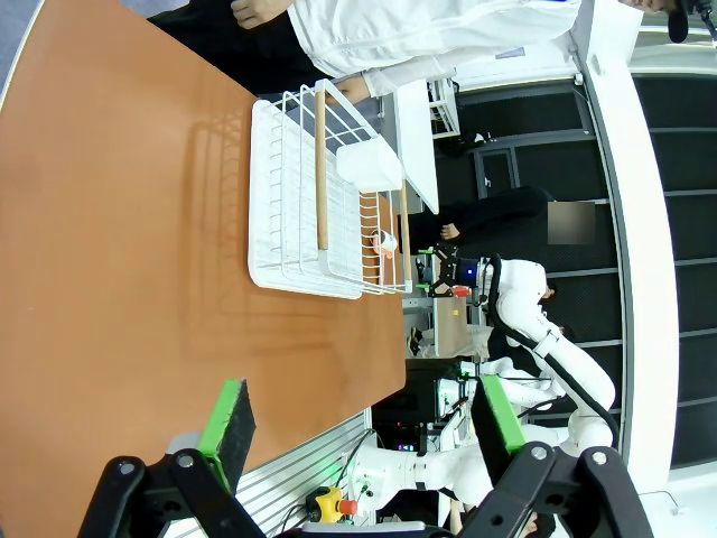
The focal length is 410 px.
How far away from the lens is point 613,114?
115.55 inches

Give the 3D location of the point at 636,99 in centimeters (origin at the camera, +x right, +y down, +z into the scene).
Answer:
(255.4, -161.1, 285.2)

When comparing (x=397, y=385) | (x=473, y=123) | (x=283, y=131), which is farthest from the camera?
(x=473, y=123)

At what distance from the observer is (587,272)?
10.223 feet

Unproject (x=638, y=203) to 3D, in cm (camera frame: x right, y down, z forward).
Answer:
(235.4, -60.2, 281.7)

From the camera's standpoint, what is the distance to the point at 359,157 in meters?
0.856

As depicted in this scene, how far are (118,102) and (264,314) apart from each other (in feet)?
1.229

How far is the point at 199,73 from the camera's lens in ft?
1.652

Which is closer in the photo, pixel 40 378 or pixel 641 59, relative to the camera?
pixel 40 378

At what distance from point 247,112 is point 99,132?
299 mm

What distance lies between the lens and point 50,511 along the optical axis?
0.245 meters

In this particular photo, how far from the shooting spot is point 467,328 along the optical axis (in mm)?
2709

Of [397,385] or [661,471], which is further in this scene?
[661,471]

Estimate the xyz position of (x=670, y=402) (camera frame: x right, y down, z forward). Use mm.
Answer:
(2597, 1063, 2545)

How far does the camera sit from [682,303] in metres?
2.639

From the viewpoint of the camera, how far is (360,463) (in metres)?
1.025

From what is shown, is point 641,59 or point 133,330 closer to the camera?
point 133,330

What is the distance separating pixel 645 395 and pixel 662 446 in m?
0.521

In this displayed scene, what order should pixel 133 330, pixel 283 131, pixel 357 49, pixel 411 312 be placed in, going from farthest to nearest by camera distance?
1. pixel 411 312
2. pixel 357 49
3. pixel 283 131
4. pixel 133 330

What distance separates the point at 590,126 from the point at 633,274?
1.452 meters

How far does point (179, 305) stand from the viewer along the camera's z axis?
1.493ft

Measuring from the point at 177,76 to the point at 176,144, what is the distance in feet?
0.327

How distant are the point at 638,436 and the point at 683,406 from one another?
1.702 feet
